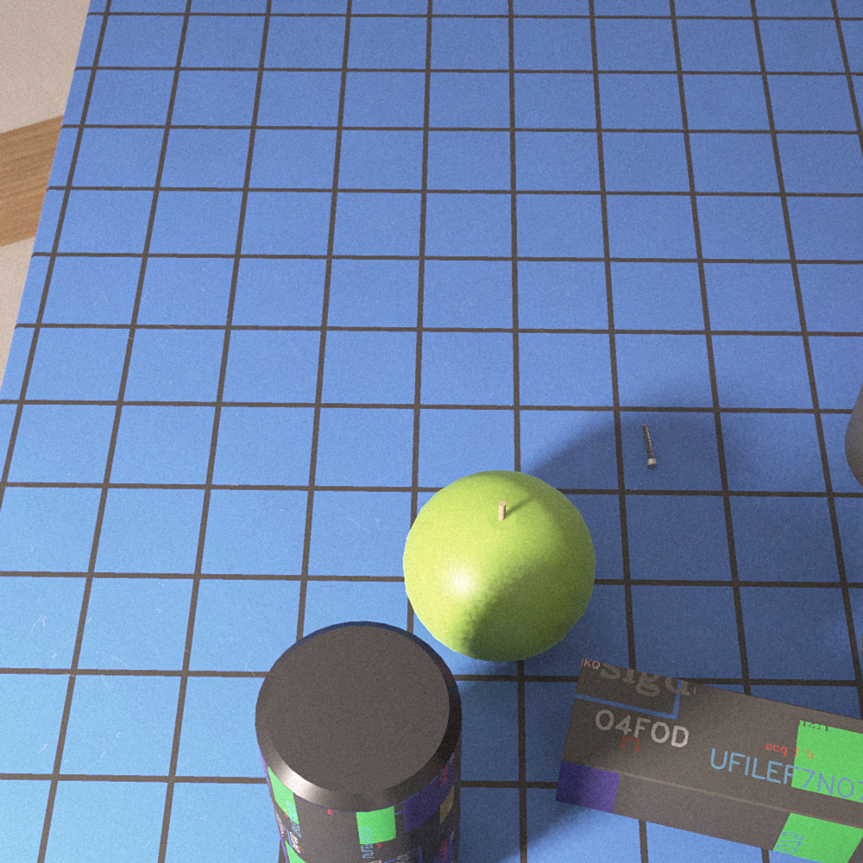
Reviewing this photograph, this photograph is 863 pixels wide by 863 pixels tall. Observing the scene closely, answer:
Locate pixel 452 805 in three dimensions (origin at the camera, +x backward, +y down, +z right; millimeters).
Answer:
(-516, 126, 7)

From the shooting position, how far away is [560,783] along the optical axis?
1.902 ft

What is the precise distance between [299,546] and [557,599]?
13.1cm

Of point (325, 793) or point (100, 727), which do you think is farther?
point (100, 727)

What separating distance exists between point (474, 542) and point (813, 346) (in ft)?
0.763

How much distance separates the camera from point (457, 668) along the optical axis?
62.8cm

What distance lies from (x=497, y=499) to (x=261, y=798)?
14.8 centimetres

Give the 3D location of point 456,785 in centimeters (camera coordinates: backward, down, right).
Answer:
(-51.2, 11.8, 0.9)

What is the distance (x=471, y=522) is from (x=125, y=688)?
0.161 metres

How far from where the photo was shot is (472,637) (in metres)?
0.589

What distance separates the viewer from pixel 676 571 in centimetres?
65.4

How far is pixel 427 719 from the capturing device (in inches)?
19.01

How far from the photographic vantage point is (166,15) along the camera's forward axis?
0.868 meters

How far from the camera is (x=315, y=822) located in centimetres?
48.5

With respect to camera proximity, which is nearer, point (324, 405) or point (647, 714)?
point (647, 714)

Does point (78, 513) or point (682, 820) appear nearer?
point (682, 820)

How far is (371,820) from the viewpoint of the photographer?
47.6cm
